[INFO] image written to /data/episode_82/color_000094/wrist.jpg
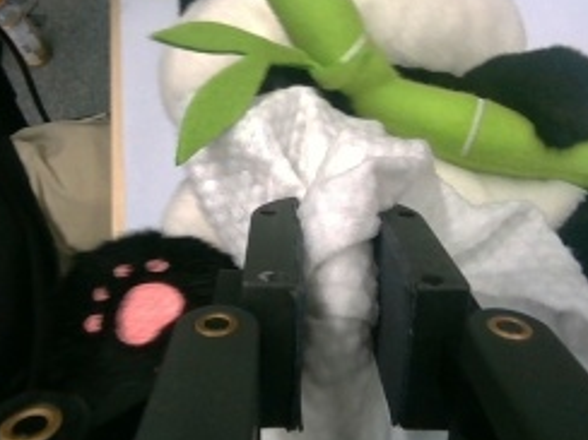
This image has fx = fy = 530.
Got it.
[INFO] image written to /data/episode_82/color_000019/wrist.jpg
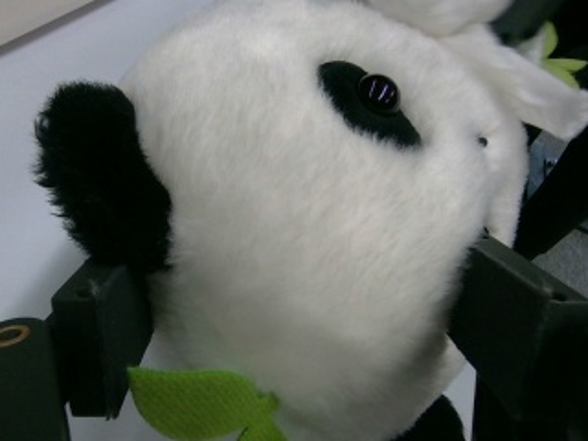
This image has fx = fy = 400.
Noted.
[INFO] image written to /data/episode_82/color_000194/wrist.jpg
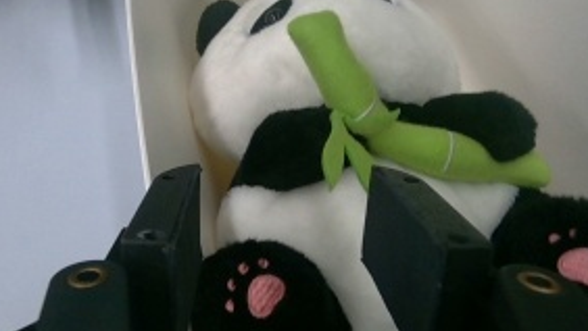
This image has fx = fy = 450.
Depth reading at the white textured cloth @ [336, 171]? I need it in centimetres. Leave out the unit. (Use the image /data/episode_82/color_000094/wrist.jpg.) 10
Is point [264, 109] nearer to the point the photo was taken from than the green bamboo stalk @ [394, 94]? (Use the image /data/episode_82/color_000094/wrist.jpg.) Yes.
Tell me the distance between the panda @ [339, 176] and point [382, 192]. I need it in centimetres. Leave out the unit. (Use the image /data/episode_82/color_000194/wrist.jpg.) 7
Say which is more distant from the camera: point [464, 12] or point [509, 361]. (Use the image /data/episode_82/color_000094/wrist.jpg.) point [464, 12]
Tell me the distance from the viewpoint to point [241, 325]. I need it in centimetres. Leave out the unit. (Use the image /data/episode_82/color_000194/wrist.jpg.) 13
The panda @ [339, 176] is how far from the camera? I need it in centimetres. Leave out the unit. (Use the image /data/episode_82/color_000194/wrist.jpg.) 16
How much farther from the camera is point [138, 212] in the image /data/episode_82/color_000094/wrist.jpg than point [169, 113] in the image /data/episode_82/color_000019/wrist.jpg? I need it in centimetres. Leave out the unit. 18
